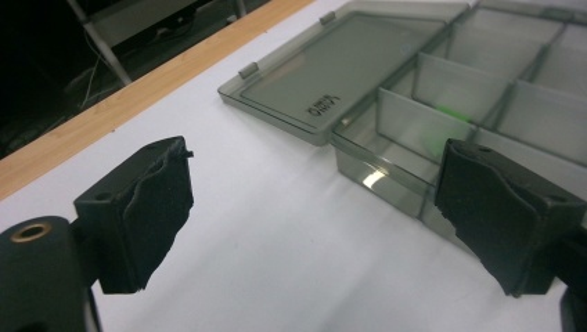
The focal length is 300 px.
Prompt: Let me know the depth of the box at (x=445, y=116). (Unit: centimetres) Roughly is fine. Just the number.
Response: 17

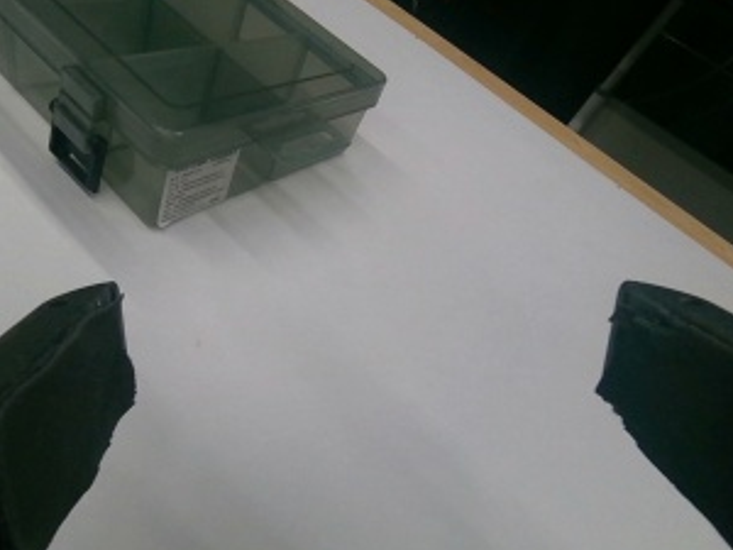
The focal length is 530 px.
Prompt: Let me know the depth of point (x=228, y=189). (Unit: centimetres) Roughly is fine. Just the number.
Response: 22

